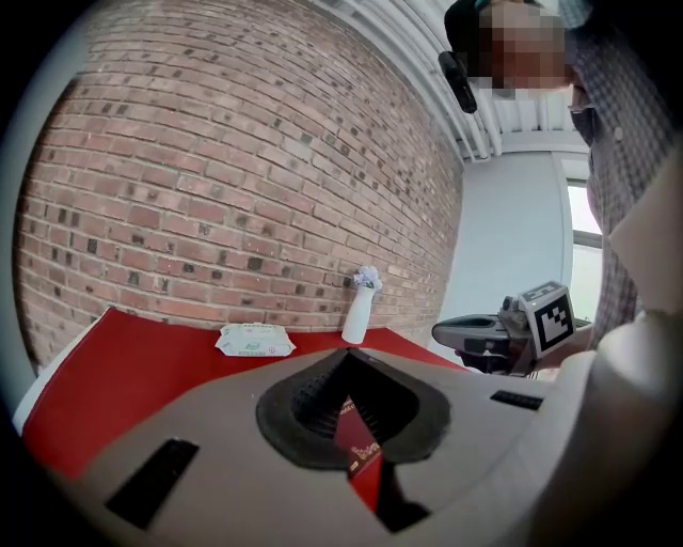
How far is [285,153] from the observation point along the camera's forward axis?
44.6 cm

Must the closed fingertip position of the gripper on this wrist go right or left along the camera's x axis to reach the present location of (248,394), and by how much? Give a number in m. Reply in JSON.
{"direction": "left", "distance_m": 0.045}

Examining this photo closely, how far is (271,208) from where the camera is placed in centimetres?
46.4

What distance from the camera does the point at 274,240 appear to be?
0.490 metres

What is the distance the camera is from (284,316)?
55.2cm

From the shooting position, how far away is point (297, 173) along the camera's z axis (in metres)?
0.486

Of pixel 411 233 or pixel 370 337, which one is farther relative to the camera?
pixel 411 233

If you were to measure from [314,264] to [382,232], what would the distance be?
0.391m

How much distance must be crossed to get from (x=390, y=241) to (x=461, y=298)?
1.158 metres

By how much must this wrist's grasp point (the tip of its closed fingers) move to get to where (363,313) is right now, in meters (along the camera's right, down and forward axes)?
(0.069, 0.118, 0.523)

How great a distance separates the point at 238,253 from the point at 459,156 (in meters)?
2.211

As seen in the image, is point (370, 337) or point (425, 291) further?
point (425, 291)

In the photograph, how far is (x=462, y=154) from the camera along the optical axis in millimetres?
1370

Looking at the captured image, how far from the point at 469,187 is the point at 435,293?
1.282m

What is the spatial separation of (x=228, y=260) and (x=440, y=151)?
163.4 centimetres

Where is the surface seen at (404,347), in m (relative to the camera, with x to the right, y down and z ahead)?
(0.289, 0.365, 0.698)

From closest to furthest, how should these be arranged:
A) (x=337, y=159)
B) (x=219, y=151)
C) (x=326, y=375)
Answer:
(x=326, y=375), (x=219, y=151), (x=337, y=159)

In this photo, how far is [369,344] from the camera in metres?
0.655

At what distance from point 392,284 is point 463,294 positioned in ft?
3.394

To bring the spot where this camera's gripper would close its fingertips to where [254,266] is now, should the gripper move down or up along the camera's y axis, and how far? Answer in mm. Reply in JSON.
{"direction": "up", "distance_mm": 67}

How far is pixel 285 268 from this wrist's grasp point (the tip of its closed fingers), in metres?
0.470

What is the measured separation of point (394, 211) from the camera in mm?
804

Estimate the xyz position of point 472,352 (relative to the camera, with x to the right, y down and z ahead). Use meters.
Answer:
(0.170, 0.108, 0.167)

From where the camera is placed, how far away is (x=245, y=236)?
436 mm

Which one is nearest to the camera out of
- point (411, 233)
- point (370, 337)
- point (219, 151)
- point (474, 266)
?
point (219, 151)

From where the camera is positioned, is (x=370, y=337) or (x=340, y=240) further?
(x=370, y=337)

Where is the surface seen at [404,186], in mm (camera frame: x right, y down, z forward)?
(346, -483, 827)
